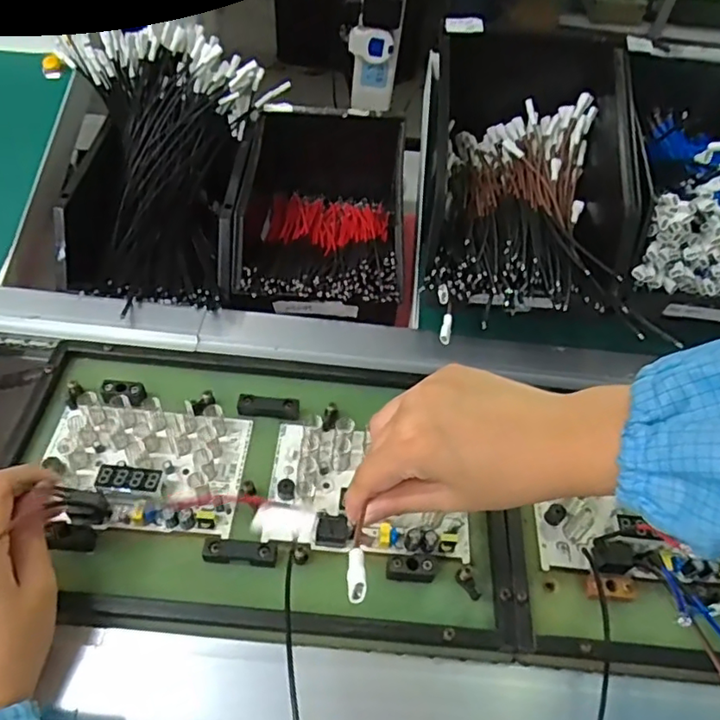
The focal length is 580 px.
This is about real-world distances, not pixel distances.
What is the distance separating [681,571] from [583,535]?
68mm

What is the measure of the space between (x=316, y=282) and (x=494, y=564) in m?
0.273

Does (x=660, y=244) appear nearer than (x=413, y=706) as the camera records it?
No

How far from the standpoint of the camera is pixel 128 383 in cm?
43.5

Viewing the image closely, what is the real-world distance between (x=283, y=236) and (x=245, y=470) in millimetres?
292

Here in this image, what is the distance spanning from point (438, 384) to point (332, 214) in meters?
0.427

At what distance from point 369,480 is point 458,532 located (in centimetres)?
13.2

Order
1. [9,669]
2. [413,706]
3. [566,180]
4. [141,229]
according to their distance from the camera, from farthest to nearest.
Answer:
[141,229] > [566,180] > [413,706] > [9,669]

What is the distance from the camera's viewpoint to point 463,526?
0.398 meters

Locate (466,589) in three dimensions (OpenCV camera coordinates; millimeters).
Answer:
(67, 145, 366)

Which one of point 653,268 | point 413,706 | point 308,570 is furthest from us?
point 653,268

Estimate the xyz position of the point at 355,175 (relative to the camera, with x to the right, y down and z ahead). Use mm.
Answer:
(-6, -218, 686)

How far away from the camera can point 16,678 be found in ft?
0.926

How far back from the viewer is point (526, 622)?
0.352 meters

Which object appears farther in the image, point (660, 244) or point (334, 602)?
point (660, 244)

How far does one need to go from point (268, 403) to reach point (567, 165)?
1.154 ft

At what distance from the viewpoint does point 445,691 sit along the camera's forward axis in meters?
0.333

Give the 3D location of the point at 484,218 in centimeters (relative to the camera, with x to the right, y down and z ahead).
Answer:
(10.2, -11.5, 47.4)

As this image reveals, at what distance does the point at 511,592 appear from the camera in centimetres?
36.1

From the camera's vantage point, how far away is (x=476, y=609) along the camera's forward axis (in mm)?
360

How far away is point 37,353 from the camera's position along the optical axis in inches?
19.31

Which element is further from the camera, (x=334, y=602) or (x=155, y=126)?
(x=155, y=126)

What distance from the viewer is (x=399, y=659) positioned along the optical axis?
34.2 centimetres
